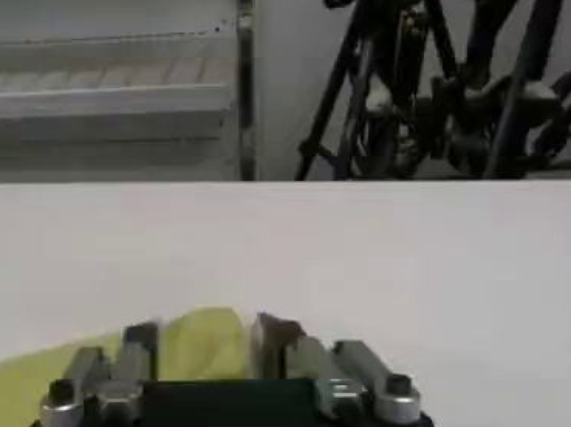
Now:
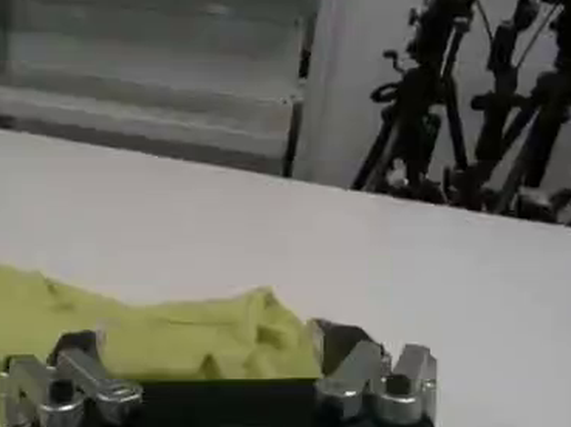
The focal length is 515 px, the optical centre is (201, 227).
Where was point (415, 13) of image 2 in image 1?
out of view
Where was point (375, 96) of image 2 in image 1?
[328, 1]
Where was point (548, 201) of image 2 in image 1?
[551, 92]
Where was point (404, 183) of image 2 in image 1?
[392, 109]
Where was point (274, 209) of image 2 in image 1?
[281, 273]
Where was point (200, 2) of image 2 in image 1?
out of view
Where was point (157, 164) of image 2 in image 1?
[54, 205]
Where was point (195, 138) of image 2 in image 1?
[115, 106]
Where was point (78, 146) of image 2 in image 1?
out of view
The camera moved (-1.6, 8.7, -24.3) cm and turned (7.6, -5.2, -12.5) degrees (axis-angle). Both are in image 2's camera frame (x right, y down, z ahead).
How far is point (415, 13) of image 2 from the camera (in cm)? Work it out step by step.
In image 1: out of view, so can't triangulate
Estimated depth ≈ 105.2 cm
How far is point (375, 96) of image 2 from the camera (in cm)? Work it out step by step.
In image 1: (328, 1)
Lens distortion: small
Corrected for the turn = (328, 1) rotated by (-7.6, 5.2, 12.5) degrees = (410, 109)
Shift in x = 410 − 375 = 35 px
Pixels from centre = 410 − 201 = 209 px
Depth = (focal length × move right − pixels from centre × move ahead) / shift = (515 × (-1.6) − 209 × (-24.3)) / 35 = (-824 − (-5078.7)) / 35 = 4254.7 / 35 = 121.6 cm
